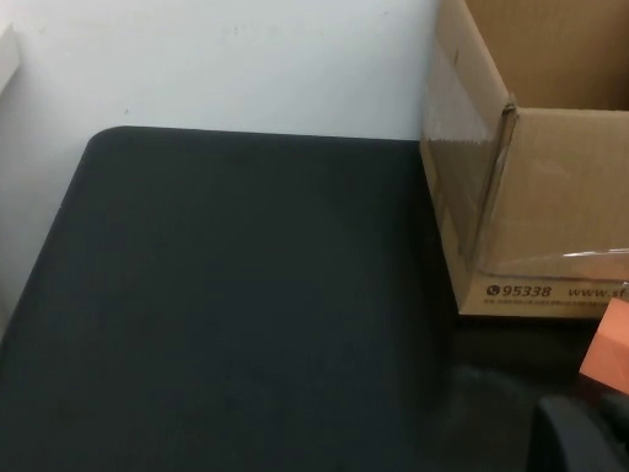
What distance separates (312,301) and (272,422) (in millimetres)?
99

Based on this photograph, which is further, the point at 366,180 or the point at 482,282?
the point at 366,180

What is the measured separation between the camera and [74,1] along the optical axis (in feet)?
1.870

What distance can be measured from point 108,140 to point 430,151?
0.858 ft

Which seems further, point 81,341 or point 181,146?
point 181,146

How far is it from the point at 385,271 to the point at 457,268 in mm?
52

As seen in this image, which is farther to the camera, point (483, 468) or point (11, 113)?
point (11, 113)

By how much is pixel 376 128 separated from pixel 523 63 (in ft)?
0.422

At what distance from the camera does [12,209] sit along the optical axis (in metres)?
0.686

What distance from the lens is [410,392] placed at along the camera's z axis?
0.421 meters

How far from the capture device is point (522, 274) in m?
0.442

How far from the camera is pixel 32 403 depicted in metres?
0.396

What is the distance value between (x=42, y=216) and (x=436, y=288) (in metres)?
0.393

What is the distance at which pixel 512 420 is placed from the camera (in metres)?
0.411

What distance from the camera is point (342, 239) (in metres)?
0.529

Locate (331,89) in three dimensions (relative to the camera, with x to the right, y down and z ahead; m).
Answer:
(0.014, -0.121, 0.616)

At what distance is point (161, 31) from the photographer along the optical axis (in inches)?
23.00

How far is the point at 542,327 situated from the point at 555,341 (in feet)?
0.041

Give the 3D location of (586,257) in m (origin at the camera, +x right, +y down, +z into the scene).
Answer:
(0.157, 0.013, 0.434)

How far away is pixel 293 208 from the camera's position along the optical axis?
1.818 ft

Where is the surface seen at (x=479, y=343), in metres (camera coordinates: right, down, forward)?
(0.101, 0.066, 0.456)
